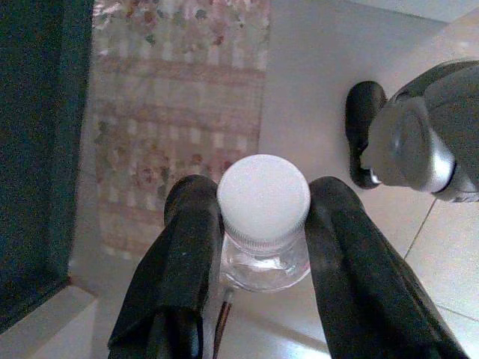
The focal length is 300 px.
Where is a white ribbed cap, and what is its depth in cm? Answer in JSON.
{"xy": [263, 191], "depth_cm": 9.0}
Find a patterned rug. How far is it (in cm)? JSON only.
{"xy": [178, 66], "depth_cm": 62.7}
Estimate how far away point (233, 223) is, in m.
0.09
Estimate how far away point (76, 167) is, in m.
0.74
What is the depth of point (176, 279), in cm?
5.8
